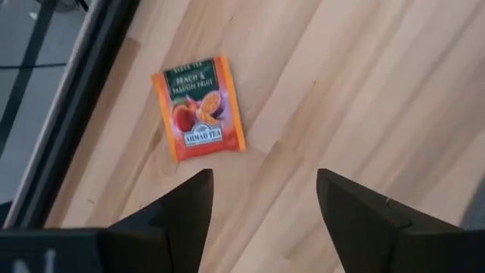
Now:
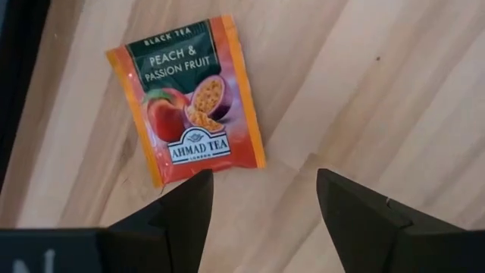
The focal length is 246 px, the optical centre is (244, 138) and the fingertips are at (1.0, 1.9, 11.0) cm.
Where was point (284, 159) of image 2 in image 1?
[258, 146]
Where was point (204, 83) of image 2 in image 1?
[208, 95]
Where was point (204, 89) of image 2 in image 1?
[208, 99]
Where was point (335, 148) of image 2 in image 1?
[292, 137]
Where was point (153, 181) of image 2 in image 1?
[171, 159]
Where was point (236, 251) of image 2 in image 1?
[225, 214]
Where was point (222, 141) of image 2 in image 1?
[217, 131]
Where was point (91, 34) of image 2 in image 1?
[142, 65]
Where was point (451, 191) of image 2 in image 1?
[371, 165]
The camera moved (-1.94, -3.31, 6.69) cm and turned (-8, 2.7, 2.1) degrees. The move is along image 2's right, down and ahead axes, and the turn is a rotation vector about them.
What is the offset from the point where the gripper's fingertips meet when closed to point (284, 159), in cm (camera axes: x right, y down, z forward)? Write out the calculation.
Match in image 1: (258, 146)
Lens distortion: small
Without the rotation = (258, 146) rotated by (8, -2.7, -2.1) degrees = (246, 111)
Disparity in y = 111 - 159 = -48 px
Pixels from centre = 111 - 138 = -27 px
Depth = (focal length · move down - pixels from centre · move ahead) / disparity = (246 · (-3.31) - (-27) · 6.69) / (-48) = (-814.26 - (-180.63)) / (-48) = -633.63 / (-48) = 13.2 cm
Right of the camera = (x - centre x) · depth / focal length = (284 - 244) · 13.2 / 246 = 2.1 cm
Down from the camera = (y - centre y) · depth / focal length = (159 - 138) · 13.2 / 246 = 1.1 cm
From the fingertips = (right, down, depth) - fingertips = (2.1, 1.1, 13.2) - (1.0, 1.9, 11.0) = (1.1, -0.8, 2.2) cm
Between the fingers? no
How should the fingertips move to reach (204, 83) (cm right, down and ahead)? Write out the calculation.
Match in image 1: (208, 95)
Lens distortion: small
Without the rotation = (208, 95) rotated by (8, -2.7, -2.1) degrees = (192, 60)
Disparity in y = 60 - 83 = -23 px
Pixels from centre = 60 - 138 = -78 px
Depth = (focal length · move down - pixels from centre · move ahead) / disparity = (246 · (-3.31) - (-78) · 6.69) / (-23) = (-814.26 - (-521.82)) / (-23) = -292.44 / (-23) = 12.7 cm
Right of the camera = (x - centre x) · depth / focal length = (204 - 244) · 12.7 / 246 = -2.1 cm
Down from the camera = (y - centre y) · depth / focal length = (83 - 138) · 12.7 / 246 = -2.8 cm
From the fingertips = (right, down, depth) - fingertips = (-2.1, -2.8, 12.7) - (1.0, 1.9, 11.0) = (-3.1, -4.7, 1.7) cm
Between the fingers? no
